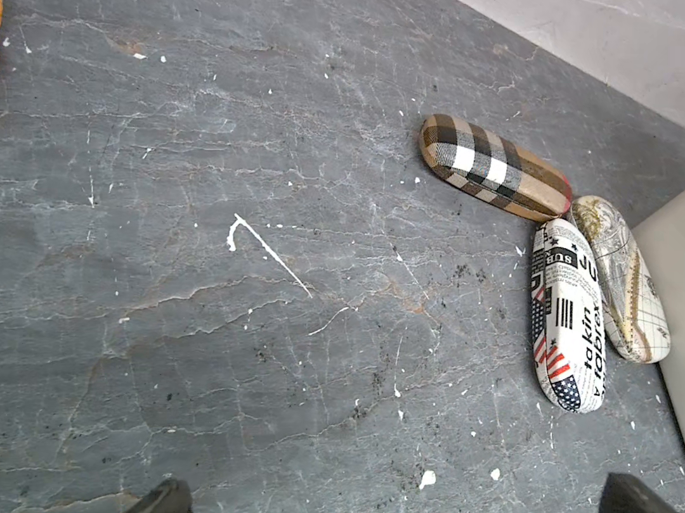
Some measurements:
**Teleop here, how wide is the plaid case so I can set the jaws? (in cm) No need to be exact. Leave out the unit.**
5

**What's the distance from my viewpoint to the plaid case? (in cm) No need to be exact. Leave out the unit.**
35

